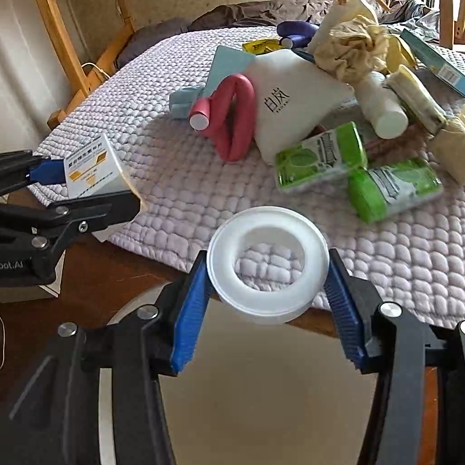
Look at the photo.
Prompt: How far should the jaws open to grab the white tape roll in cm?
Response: 5.1cm

